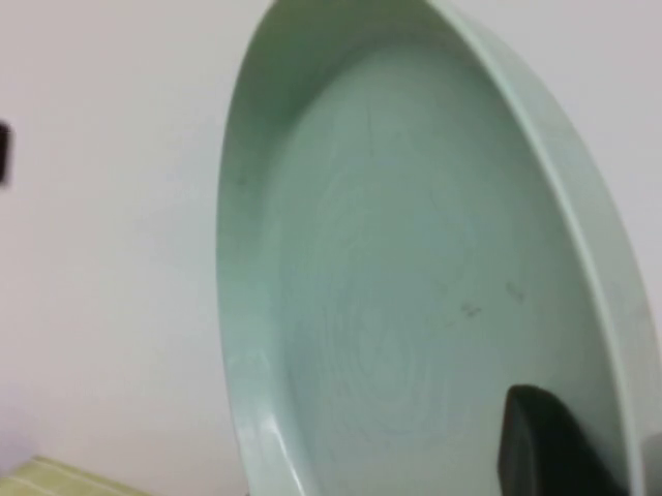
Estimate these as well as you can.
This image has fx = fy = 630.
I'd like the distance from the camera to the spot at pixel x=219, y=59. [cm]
Depth: 53.8 cm.
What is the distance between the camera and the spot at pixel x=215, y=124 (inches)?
That's 22.1 in.
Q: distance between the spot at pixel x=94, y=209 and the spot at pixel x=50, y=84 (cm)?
Estimated: 12.9 cm.
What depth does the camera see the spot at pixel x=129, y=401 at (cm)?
Looks like 73.4 cm.
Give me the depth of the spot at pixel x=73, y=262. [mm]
The depth is 697 mm.
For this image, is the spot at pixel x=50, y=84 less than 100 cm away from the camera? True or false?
True
